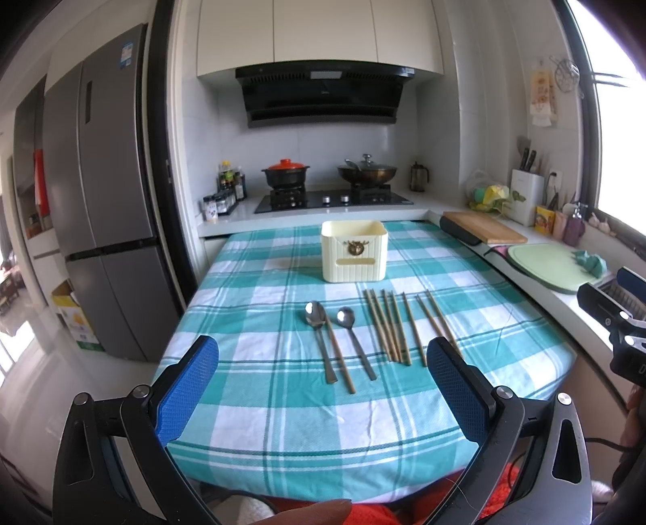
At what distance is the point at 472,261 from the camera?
2.319ft

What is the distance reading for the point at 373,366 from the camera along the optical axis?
0.39m

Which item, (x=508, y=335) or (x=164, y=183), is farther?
(x=164, y=183)

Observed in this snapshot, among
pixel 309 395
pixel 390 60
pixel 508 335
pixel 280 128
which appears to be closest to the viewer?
pixel 309 395

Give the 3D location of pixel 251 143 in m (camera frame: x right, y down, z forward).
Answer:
(-0.428, -0.764, 1.359)

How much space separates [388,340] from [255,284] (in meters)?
0.38

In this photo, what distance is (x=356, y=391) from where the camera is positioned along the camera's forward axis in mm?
346

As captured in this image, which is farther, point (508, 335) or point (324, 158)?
point (324, 158)

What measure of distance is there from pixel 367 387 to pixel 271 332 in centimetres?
22.1

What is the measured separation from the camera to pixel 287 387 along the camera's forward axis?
36.0 centimetres

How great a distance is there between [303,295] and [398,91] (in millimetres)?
1297

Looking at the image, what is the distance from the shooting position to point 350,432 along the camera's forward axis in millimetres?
282

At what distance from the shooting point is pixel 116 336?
1144 millimetres

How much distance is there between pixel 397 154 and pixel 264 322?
1.43m

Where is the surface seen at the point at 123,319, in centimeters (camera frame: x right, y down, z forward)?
(-114.6, 30.2, 108.9)

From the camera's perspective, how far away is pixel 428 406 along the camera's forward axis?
30.2 centimetres

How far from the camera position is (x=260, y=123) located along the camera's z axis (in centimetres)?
124.3
